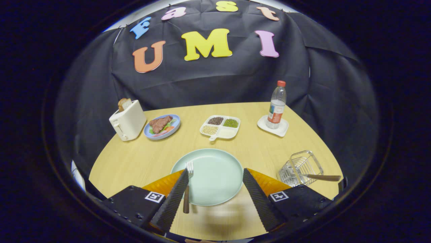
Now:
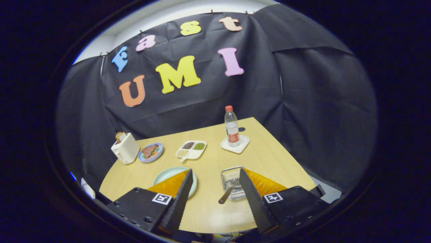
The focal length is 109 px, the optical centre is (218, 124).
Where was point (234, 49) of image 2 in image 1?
[271, 34]
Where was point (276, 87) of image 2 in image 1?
[304, 79]
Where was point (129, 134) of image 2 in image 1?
[136, 101]
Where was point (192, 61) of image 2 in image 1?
[226, 34]
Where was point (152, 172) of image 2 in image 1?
[163, 154]
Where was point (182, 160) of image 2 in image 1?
[212, 139]
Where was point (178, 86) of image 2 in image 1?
[205, 55]
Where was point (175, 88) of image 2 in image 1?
[201, 56]
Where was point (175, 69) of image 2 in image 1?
[205, 38]
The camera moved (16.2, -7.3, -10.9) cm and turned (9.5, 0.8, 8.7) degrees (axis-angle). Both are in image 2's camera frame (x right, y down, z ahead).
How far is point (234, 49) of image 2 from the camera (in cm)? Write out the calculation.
In image 1: (271, 34)
Lens distortion: too large to triangulate
Depth ≈ 73.4 cm
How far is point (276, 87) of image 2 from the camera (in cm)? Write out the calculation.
In image 1: (304, 79)
Lens distortion: too large to triangulate
Depth ≈ 87.5 cm
